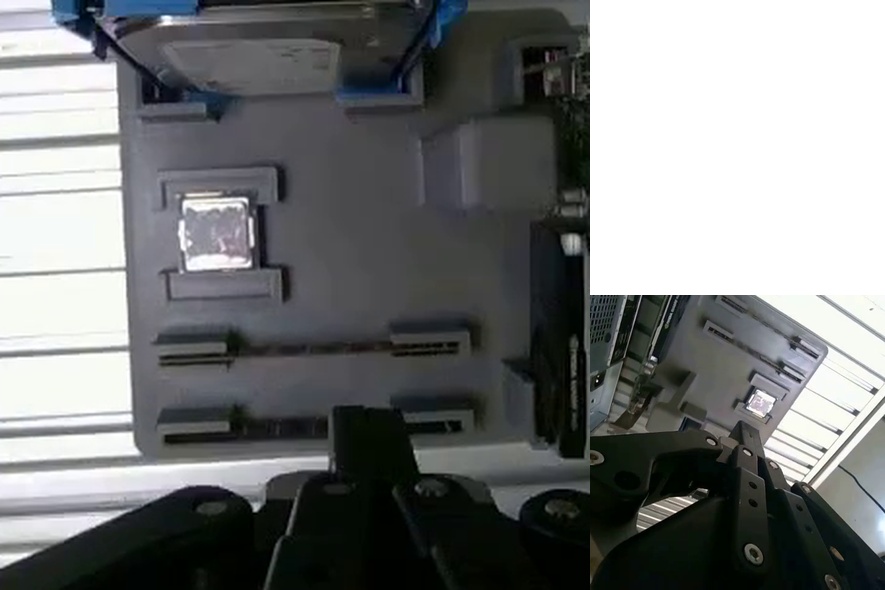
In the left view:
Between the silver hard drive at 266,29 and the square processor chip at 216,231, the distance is 5.5 inches.
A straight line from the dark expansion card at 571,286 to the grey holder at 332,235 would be 4.5 inches long.
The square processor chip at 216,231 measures 1.4 inches across.
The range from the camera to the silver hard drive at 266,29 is 9.1 inches.
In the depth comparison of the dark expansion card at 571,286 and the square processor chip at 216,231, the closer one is the dark expansion card.
